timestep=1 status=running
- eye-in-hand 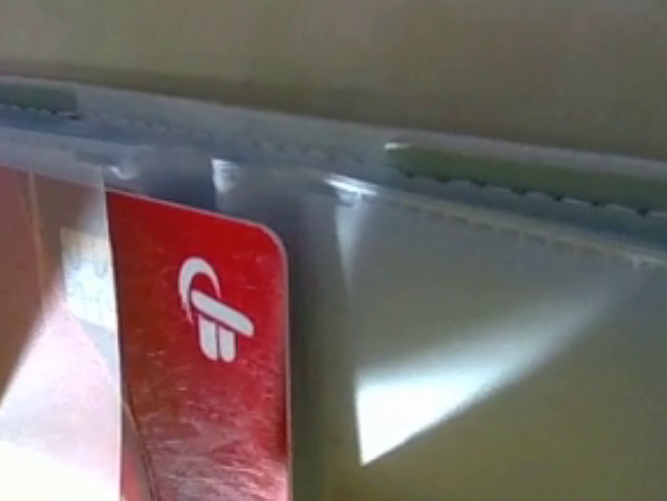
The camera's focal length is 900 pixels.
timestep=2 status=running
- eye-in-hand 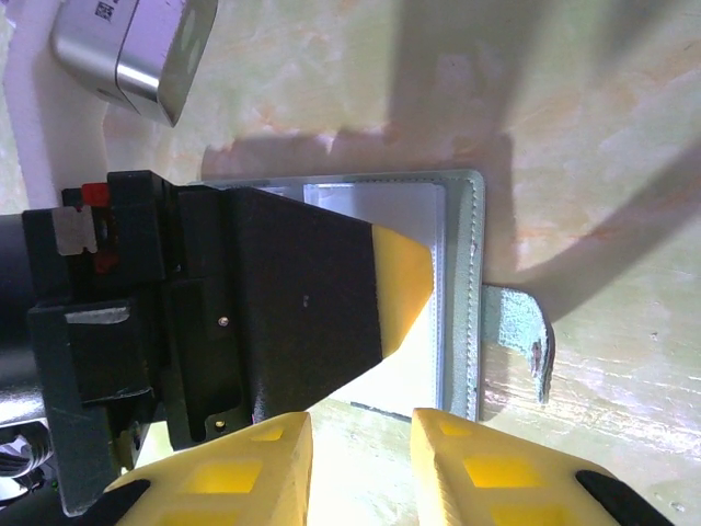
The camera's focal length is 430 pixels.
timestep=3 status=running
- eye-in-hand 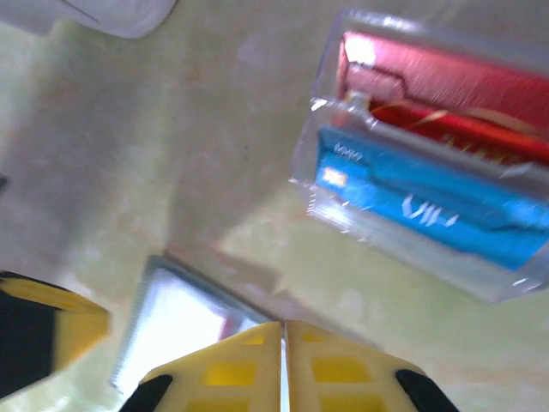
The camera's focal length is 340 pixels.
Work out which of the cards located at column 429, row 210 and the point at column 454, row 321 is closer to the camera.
Measured from the camera, the closer of the cards located at column 429, row 210 and the point at column 454, row 321 is the cards located at column 429, row 210.
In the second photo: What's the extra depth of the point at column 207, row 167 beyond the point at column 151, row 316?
How much farther the point at column 207, row 167 is than the point at column 151, row 316 from the camera: 5 inches.
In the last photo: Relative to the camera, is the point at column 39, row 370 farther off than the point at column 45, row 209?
No.
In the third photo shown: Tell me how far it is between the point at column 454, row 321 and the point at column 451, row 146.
The distance of the point at column 454, row 321 from the point at column 451, row 146 is about 4 inches.
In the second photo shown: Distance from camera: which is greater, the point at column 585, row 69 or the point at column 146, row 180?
Checking the point at column 585, row 69 against the point at column 146, row 180, the farther from the camera turns out to be the point at column 585, row 69.
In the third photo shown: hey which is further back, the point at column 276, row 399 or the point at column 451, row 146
Between the point at column 276, row 399 and the point at column 451, row 146, the object deeper in the scene is the point at column 451, row 146.
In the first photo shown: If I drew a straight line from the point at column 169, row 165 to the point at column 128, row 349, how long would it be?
The estimated distance from the point at column 128, row 349 to the point at column 169, row 165 is 1 inch.
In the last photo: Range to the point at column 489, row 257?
The camera sees the point at column 489, row 257 at a depth of 5 inches.
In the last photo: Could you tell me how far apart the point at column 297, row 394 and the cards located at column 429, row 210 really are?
The cards located at column 429, row 210 lies at a distance from the point at column 297, row 394 of about 4 inches.
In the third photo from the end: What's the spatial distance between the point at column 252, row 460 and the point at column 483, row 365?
The straight-line distance between the point at column 252, row 460 and the point at column 483, row 365 is 1 inch.
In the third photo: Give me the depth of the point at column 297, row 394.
The camera is separated from the point at column 297, row 394 by 2 inches.
